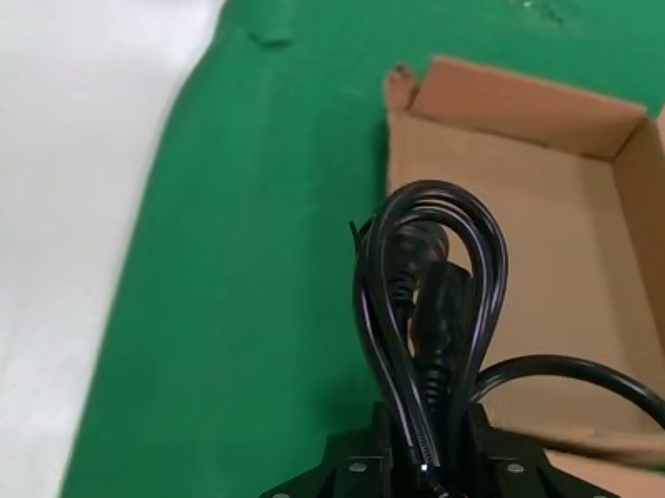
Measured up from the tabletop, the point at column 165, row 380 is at 0 mm.
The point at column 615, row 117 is 41 mm above the tabletop.
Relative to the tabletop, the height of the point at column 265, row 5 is 23 mm.
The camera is 339 mm above the tabletop.
